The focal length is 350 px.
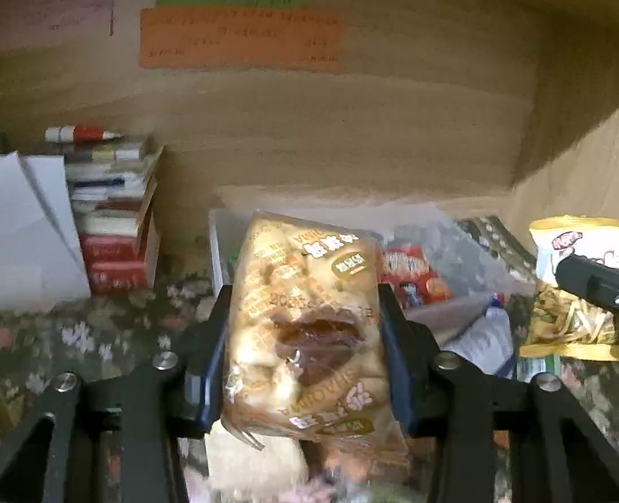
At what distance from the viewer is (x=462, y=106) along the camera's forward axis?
1.268 feet

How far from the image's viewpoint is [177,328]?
283 millimetres

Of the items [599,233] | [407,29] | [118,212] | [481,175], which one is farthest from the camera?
[481,175]

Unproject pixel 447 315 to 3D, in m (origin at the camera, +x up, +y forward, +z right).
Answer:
(-0.051, 0.251, 0.105)

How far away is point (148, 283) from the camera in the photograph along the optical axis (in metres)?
0.309

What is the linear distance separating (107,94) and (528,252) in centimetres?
57.8

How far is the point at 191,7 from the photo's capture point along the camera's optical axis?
0.254m

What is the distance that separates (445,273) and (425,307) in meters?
0.150

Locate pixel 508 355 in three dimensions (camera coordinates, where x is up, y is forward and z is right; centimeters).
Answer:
(-8.3, 22.7, 14.9)

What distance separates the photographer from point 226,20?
27.0 centimetres

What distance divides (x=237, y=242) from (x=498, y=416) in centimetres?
29.8

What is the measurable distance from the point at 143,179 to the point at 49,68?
0.576ft

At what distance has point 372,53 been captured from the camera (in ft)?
1.061

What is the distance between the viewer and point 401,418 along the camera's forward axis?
0.076 m

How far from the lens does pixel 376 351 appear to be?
92 millimetres

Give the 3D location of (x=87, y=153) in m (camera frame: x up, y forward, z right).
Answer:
(0.084, 0.267, -0.205)

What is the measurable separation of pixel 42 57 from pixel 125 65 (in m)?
0.096

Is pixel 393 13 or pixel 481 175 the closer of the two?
pixel 393 13

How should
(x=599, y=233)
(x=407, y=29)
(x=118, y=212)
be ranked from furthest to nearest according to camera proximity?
(x=407, y=29) → (x=118, y=212) → (x=599, y=233)

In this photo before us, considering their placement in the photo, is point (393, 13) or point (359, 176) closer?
point (393, 13)

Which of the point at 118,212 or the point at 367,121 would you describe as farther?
the point at 367,121

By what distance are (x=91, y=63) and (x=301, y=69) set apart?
0.706 feet

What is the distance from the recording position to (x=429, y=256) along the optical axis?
403 mm
